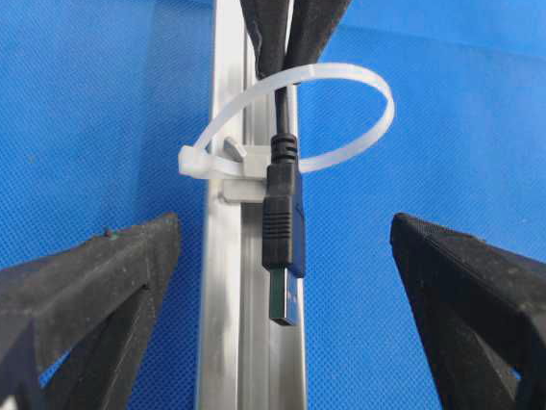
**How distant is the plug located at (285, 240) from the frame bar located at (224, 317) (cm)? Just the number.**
3.4

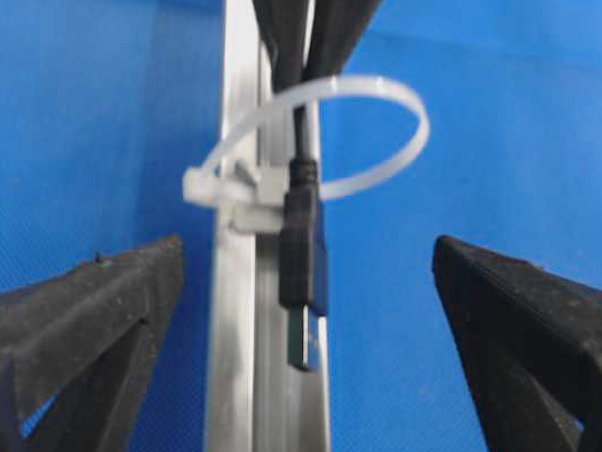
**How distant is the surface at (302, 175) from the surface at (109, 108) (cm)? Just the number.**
9.1

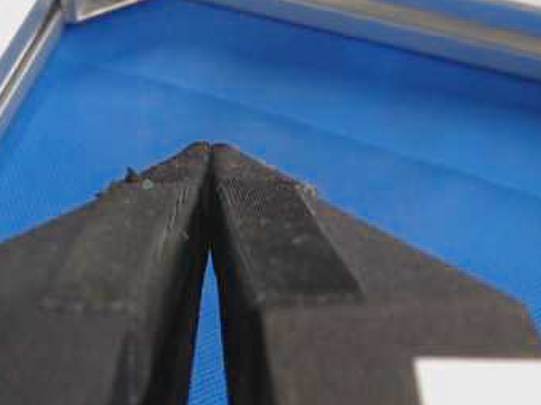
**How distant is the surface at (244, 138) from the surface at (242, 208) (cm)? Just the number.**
19.3

